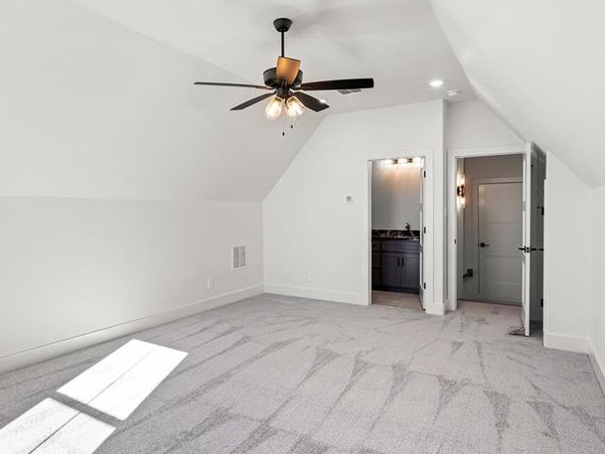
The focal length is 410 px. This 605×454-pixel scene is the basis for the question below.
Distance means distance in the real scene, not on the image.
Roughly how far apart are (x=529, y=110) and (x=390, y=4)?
4.18ft

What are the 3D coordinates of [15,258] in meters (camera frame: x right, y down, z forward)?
(-2.52, 0.28, 3.41)

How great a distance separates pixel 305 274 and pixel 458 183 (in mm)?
2638

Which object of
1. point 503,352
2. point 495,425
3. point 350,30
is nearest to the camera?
point 495,425

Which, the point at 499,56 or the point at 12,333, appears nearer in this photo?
the point at 499,56

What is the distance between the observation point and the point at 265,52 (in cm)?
363

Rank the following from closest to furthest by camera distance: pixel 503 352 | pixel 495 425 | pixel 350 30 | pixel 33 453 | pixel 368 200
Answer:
pixel 33 453
pixel 495 425
pixel 350 30
pixel 503 352
pixel 368 200

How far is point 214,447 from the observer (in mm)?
2336

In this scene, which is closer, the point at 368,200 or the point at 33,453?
the point at 33,453

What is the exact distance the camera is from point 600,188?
3468 millimetres

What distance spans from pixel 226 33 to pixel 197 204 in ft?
8.77

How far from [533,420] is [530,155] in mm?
2972

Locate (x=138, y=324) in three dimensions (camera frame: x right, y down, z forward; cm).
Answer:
(-189, 111, 455)

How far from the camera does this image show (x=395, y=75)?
173 inches

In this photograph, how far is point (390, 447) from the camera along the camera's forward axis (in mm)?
2392

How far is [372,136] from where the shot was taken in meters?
5.85

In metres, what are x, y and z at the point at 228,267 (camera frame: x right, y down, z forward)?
(-1.11, 0.61, 6.01)

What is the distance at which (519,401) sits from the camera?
3.00 m

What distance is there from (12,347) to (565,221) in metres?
5.27

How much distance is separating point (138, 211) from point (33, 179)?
4.25ft

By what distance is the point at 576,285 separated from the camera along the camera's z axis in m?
4.13

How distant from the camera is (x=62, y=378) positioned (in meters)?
3.23

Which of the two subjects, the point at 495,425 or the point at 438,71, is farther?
the point at 438,71
